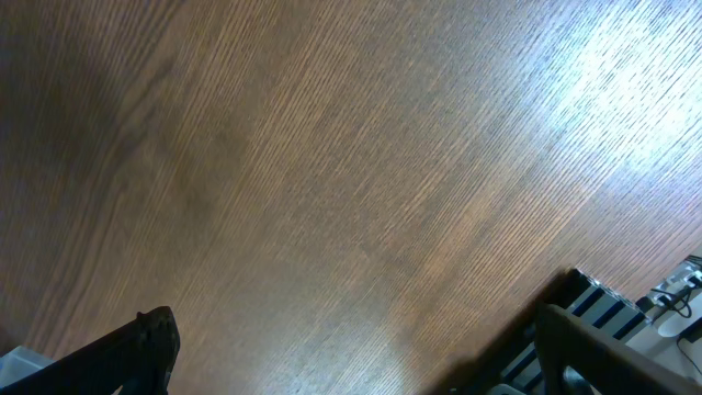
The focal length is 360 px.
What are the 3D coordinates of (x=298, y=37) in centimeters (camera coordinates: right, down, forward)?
(-3.0, -9.8, 22.0)

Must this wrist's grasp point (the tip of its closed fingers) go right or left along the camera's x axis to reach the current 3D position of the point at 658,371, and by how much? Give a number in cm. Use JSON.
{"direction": "right", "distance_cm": 5.6}

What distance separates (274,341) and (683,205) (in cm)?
32.9

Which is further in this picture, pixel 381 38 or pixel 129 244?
pixel 129 244

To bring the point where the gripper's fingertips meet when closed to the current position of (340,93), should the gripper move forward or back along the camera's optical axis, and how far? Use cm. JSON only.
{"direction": "forward", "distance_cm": 13.6}

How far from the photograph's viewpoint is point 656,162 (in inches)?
9.37

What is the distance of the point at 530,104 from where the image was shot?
0.228 m

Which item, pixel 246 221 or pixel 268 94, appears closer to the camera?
pixel 268 94

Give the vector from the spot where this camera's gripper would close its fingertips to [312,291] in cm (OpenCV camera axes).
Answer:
(-2.9, 4.2, 19.3)

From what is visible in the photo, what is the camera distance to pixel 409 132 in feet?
0.781

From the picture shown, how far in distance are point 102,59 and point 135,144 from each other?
0.187 feet

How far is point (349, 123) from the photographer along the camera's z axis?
238 millimetres

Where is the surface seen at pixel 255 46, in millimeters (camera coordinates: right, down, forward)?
(-58, -94, 223)

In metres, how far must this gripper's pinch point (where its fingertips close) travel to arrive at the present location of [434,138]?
0.172

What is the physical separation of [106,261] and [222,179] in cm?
12.7

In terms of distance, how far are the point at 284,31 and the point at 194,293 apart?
0.216 metres

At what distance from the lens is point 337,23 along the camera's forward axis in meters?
0.216

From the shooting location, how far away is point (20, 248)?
0.938 ft

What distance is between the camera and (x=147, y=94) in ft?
0.776

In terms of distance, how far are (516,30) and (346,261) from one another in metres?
0.193

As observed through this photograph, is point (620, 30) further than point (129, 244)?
No

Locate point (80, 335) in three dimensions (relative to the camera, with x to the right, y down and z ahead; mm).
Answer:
(-240, 125, 317)

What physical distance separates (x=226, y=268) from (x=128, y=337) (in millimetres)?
214

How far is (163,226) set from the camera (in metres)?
0.273

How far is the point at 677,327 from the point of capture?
287mm
